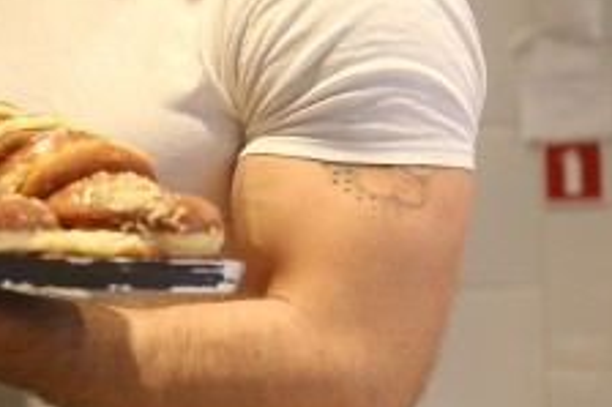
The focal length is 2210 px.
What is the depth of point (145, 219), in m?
1.321
